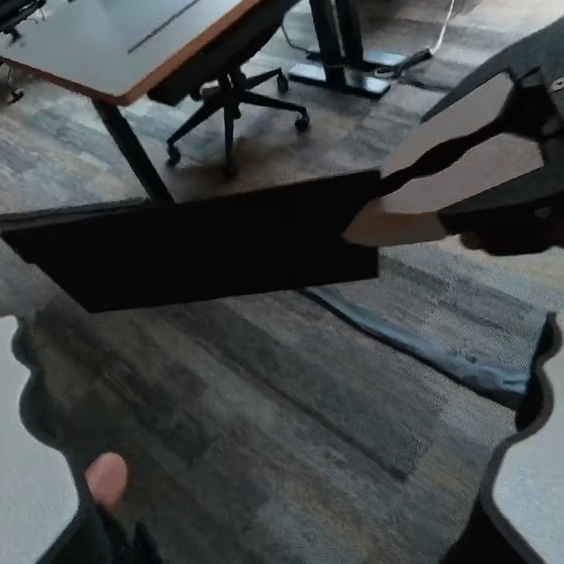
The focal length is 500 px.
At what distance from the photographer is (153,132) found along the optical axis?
2.63m

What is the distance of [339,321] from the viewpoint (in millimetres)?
1574

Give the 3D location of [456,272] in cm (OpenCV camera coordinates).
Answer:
(55.2, -1.6, 156.7)

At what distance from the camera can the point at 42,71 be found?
1534mm

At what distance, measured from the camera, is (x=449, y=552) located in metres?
1.07

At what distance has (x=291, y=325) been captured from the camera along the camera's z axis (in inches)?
63.62

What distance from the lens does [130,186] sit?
2390 mm

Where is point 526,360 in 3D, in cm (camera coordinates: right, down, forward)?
(66.9, 22.2, 132.9)

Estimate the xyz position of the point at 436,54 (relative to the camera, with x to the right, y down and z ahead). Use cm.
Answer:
(69.5, -99.4, 231.8)

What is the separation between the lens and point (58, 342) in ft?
6.11

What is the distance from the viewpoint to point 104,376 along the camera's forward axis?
169.8cm

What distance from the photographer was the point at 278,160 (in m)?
2.16
